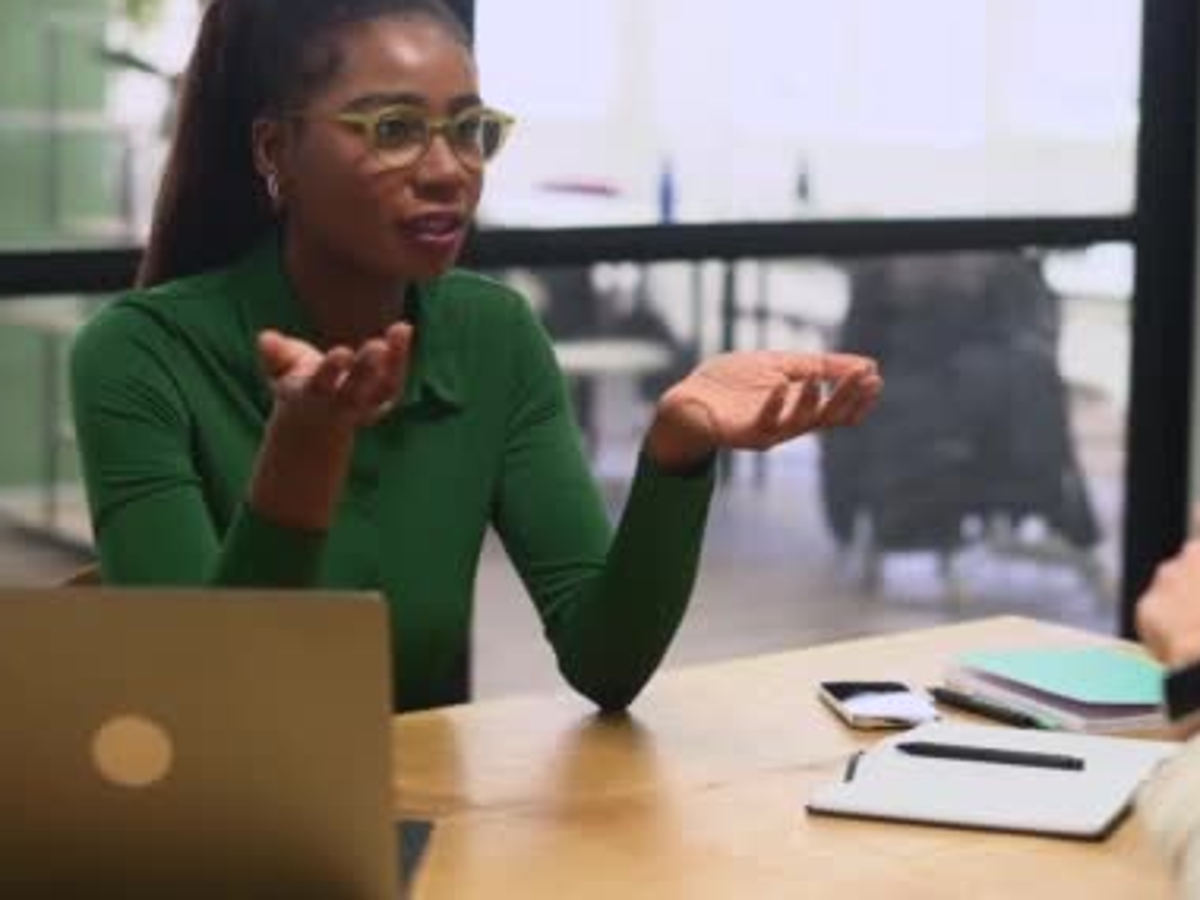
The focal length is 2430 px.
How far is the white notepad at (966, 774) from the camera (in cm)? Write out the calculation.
Opposite edges: (808, 810), (1169, 747)
Real size parallel to the image plane ~ 25.5 cm
Size in pixels = sqrt((1169 - 808)**2 + (810 - 747)**2) = 366 px
Distance from the camera = focal length * real size / size in pixels = 2430 * 25.5 / 366 = 169.3 cm
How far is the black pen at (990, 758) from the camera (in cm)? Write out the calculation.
Opposite edges: (894, 745), (1084, 764)
Real size parallel to the image plane ~ 13.9 cm
Size in pixels = sqrt((1084 - 894)**2 + (764 - 745)**2) = 191 px
Distance from the camera = focal length * real size / size in pixels = 2430 * 13.9 / 191 = 176.8 cm
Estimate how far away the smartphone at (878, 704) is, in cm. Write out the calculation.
Opposite edges: (823, 703), (936, 704)
Real size parallel to the image plane ~ 8.9 cm
Size in pixels = sqrt((936 - 823)**2 + (704 - 703)**2) = 113 px
Distance from the camera = focal length * real size / size in pixels = 2430 * 8.9 / 113 = 191.4 cm
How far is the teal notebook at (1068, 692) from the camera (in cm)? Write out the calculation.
Opposite edges: (948, 685), (1162, 685)
Real size parallel to the image plane ~ 17.2 cm
Size in pixels = 1162 - 948 = 214 px
Distance from the camera = focal length * real size / size in pixels = 2430 * 17.2 / 214 = 195.3 cm
